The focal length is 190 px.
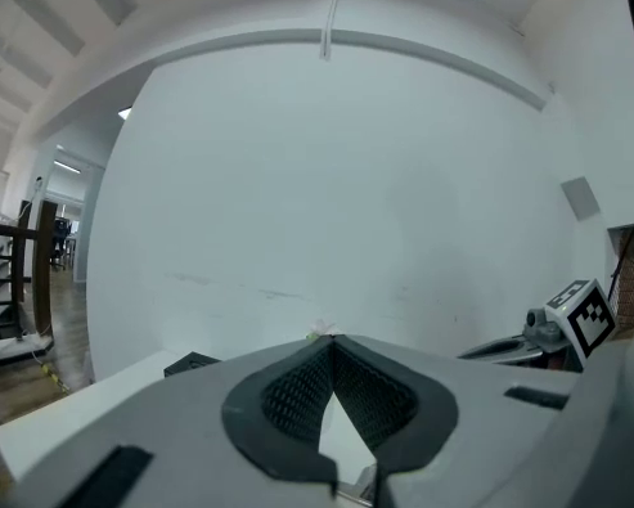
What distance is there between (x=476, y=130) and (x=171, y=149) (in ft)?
4.074

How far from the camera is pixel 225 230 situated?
58.7 cm

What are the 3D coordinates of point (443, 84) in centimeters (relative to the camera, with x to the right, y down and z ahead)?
(54.6, -74.1, 57.2)

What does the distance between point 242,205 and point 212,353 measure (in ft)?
1.626

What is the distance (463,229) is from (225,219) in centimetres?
78.4

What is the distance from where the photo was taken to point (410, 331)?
1.779 feet

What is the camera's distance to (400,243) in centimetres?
55.6

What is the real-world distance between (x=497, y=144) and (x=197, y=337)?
136.6cm

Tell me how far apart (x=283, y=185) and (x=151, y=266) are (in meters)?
0.571

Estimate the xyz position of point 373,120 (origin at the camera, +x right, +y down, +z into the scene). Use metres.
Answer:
(0.196, -0.472, 0.580)

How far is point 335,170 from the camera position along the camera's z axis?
1.893 feet

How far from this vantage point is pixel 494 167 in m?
0.548

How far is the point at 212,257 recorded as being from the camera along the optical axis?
58.5 cm

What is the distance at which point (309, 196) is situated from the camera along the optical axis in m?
0.577

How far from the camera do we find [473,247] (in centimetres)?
54.2

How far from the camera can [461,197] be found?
1.810ft

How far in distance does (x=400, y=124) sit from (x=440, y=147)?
168 mm

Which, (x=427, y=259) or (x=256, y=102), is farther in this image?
(x=256, y=102)

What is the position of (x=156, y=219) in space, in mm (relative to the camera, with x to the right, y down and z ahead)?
(-602, -121, 608)
